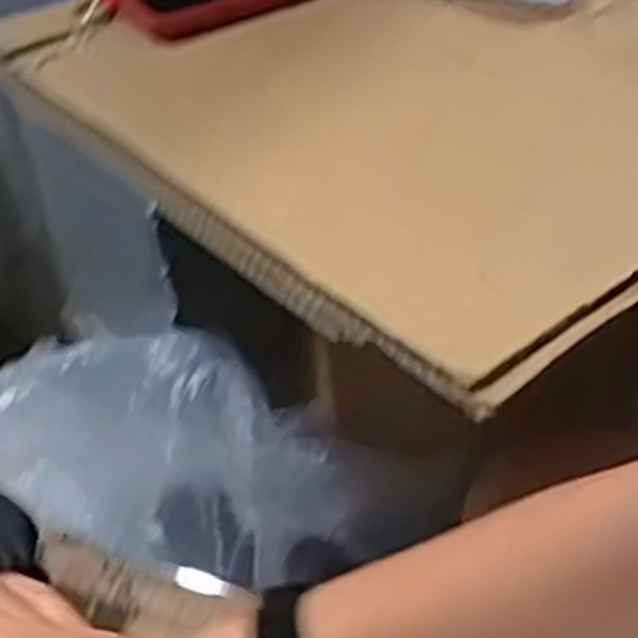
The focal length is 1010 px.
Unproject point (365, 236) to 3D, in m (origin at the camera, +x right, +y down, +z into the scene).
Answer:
(0.033, -0.057, 0.699)

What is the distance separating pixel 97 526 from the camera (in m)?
0.907

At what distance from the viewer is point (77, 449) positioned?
901 millimetres

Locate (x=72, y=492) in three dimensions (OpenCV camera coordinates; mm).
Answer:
(-212, 151, 906)

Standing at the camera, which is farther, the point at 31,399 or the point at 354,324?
the point at 31,399

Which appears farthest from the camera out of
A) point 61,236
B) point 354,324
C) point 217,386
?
point 61,236

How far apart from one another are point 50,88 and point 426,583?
1.237 feet

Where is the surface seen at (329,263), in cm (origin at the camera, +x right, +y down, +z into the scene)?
(0.9, -3.9, 71.7)

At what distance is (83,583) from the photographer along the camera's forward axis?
632 mm

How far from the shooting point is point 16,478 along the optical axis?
90.6cm

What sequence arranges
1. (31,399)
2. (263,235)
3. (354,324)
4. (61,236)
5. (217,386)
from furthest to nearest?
(61,236)
(31,399)
(217,386)
(263,235)
(354,324)

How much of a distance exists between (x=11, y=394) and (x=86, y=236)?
209 mm

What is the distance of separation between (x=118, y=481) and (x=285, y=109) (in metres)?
0.404

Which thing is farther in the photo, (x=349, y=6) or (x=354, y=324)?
(x=349, y=6)

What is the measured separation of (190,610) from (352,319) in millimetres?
261

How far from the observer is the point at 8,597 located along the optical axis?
0.428 m

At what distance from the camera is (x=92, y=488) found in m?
0.905

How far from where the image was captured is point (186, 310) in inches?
35.52

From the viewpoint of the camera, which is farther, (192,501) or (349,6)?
(192,501)

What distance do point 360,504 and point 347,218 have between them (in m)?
0.243

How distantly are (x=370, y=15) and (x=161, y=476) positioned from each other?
1.497 ft

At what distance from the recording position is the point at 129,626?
0.610m

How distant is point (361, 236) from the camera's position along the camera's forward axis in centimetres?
69.9
